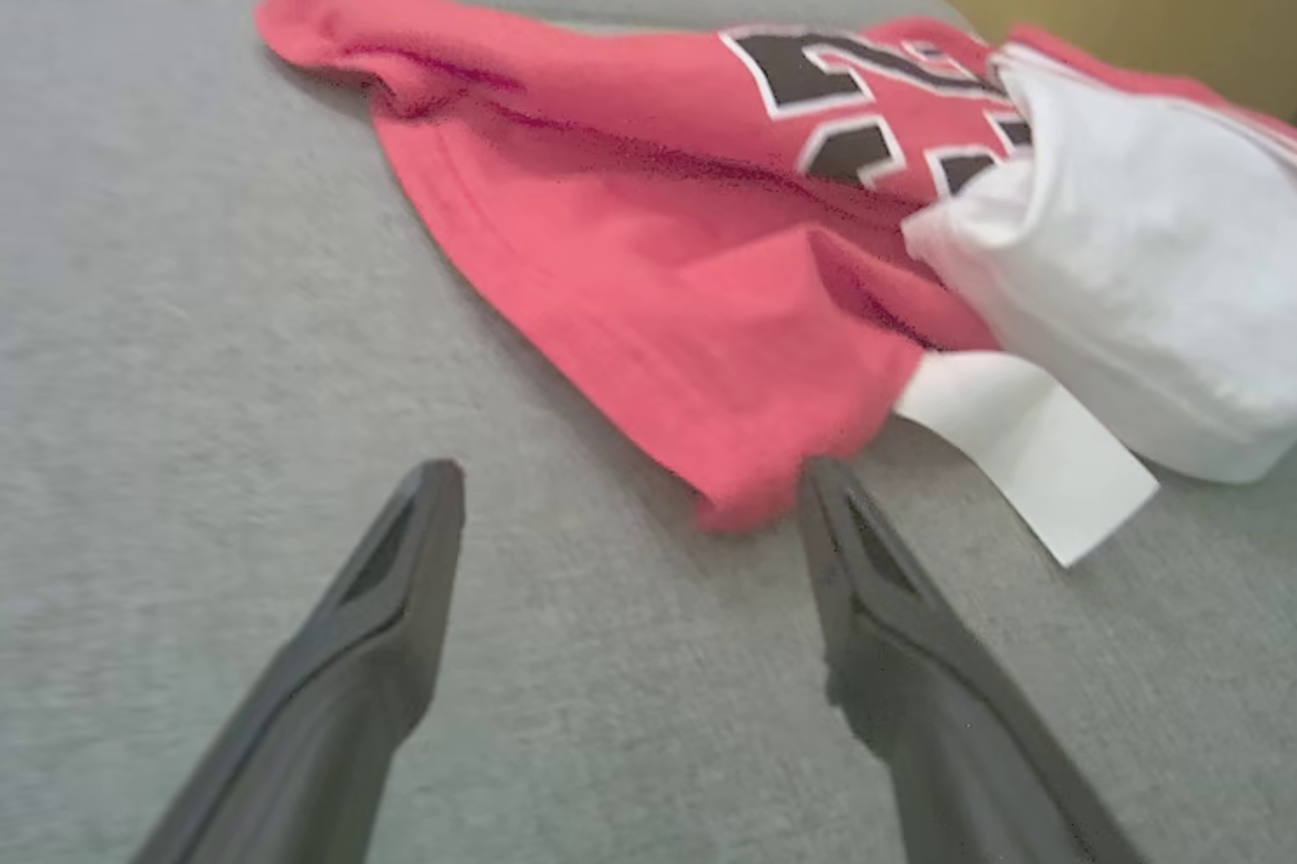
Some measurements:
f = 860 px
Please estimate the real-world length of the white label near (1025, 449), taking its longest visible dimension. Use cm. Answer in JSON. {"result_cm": 5}
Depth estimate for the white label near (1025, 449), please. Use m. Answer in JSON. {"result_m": 0.19}
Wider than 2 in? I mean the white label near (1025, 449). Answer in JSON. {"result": false}
